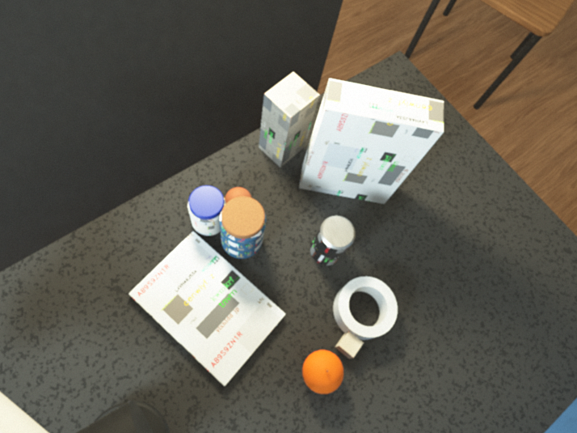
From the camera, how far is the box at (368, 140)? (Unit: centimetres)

Maybe 74.3 centimetres.

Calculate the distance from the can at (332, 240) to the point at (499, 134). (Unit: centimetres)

Estimated: 141.8 centimetres.

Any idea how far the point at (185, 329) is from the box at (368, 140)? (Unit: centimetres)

Around 47.7 centimetres, point to point.

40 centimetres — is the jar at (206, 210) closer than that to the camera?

Nope.

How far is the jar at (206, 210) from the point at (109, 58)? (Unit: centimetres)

Just about 38.8 centimetres.

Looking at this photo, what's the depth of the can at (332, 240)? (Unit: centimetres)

I'd estimate 78.9 centimetres.

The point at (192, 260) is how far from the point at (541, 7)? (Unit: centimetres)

150.7 centimetres or so.

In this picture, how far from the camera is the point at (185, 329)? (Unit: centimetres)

80.3 centimetres, roughly.

